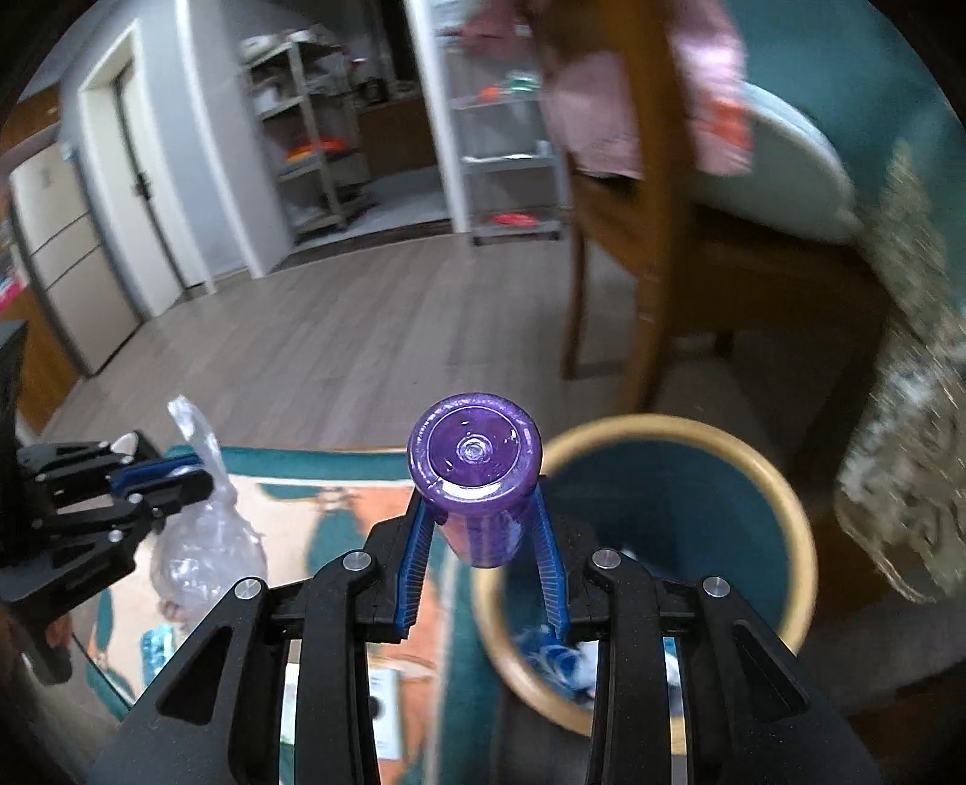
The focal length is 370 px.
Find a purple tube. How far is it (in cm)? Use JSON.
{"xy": [474, 448], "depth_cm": 10.6}
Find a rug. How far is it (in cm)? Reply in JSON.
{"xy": [313, 508], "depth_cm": 32.5}
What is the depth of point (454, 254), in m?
1.309
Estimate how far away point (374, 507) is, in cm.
31.5
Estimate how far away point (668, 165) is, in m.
0.179
